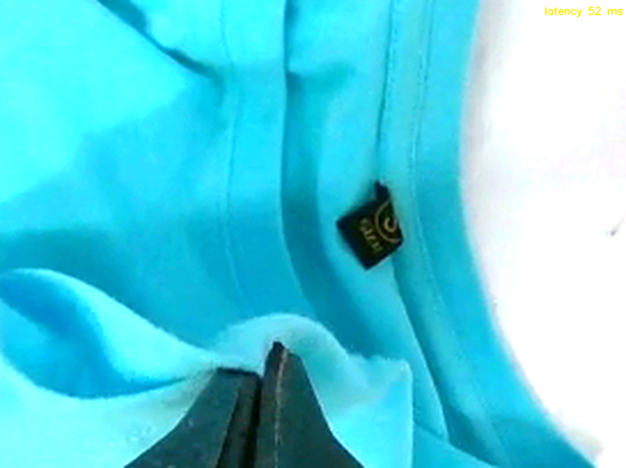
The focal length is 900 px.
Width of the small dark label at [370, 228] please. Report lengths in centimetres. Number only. 1.6
